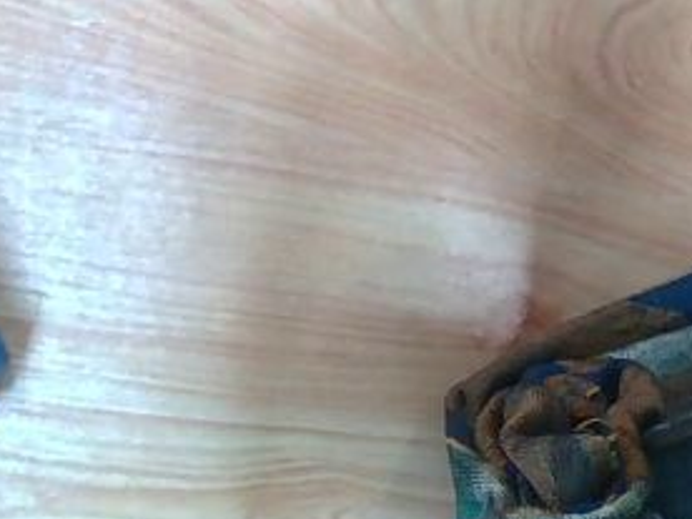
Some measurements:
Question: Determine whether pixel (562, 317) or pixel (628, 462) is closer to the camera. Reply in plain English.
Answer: Pixel (628, 462).

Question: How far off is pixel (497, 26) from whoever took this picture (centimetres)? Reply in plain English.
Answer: That's 17.5 cm.

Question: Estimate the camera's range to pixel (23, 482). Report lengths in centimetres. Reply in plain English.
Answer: I'd say 17.7 cm.

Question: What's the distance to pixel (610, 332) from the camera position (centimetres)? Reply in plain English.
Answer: It's about 17.4 cm away.

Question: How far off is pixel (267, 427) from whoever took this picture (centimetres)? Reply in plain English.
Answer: Maybe 17.9 cm.

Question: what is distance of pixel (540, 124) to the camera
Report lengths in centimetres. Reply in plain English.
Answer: I'd estimate 17.7 cm.

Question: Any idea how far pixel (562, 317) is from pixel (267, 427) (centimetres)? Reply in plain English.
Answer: The distance is about 5.2 cm.

